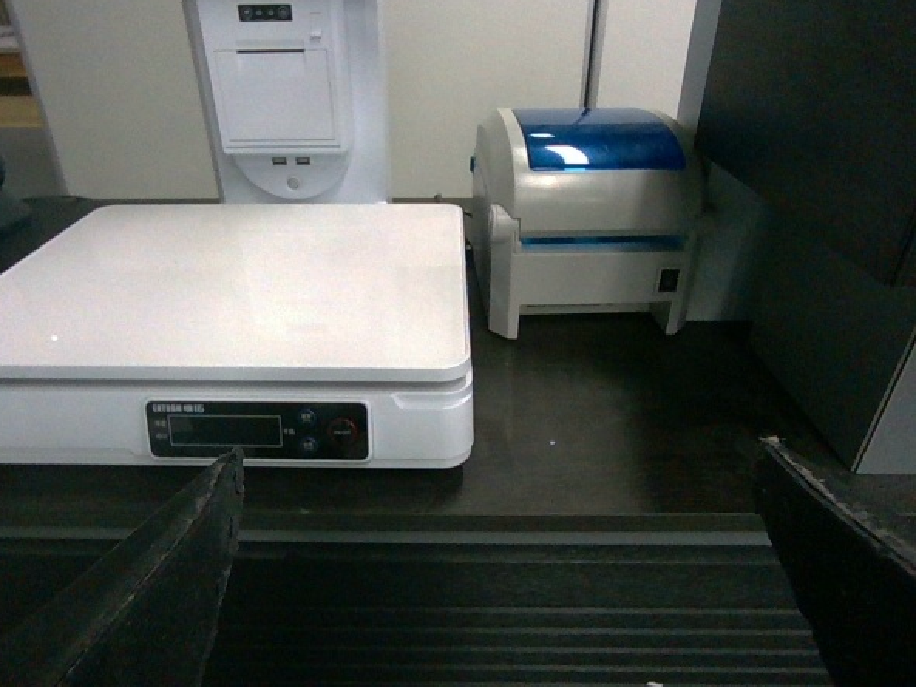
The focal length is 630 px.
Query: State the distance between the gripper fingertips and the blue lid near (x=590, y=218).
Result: 42.1cm
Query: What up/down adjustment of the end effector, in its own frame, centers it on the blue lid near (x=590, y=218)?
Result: down: 9.9cm
